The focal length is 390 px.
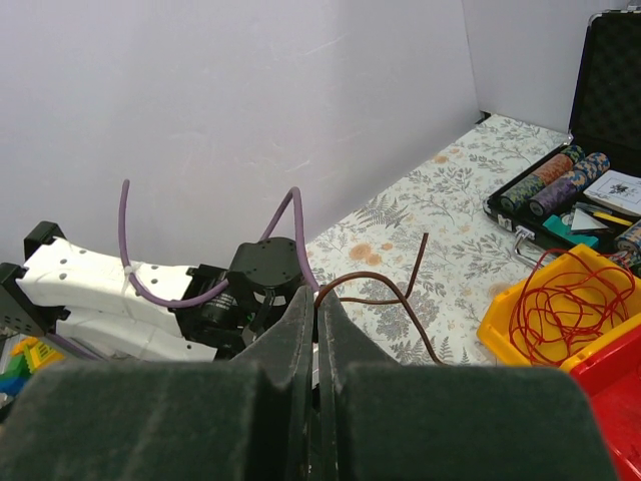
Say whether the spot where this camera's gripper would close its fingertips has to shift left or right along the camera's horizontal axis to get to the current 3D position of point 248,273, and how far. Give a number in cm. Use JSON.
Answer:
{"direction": "left", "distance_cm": 6.1}

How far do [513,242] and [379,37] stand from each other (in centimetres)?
47.2

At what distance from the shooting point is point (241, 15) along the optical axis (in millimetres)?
654

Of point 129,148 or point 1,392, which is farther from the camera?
point 1,392

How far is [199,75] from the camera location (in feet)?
2.194

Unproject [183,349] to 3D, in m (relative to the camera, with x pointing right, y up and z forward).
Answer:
(-0.177, -0.135, 0.507)

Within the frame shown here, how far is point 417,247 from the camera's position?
2.422 ft

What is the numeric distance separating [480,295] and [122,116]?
0.649 meters

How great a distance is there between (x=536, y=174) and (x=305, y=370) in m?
0.730

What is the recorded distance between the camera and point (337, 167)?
0.877m

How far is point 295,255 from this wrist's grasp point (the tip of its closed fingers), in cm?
20.9

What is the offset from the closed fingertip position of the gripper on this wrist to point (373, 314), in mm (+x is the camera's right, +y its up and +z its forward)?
(90, -99, 522)

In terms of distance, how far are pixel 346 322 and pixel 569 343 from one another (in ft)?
1.722

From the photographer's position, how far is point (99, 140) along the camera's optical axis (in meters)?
0.649

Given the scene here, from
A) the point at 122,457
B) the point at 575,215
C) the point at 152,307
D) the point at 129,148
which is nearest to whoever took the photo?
the point at 122,457

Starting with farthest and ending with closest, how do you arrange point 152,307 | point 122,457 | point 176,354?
point 176,354, point 152,307, point 122,457

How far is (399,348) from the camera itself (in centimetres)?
60.7

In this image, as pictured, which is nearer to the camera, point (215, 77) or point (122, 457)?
point (122, 457)

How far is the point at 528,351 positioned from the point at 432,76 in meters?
0.627

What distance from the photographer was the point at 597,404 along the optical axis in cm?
45.2

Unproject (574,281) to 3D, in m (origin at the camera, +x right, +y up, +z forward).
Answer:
(0.341, -0.049, 0.525)

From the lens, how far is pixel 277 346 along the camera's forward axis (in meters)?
0.088

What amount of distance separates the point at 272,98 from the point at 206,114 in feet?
0.419

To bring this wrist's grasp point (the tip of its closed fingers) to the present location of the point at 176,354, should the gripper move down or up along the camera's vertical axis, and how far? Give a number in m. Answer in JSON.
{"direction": "down", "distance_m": 0.121}

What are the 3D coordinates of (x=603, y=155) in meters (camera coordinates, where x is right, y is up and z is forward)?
(0.475, 0.150, 0.653)

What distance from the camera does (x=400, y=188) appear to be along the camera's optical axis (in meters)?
0.879

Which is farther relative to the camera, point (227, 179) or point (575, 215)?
point (227, 179)
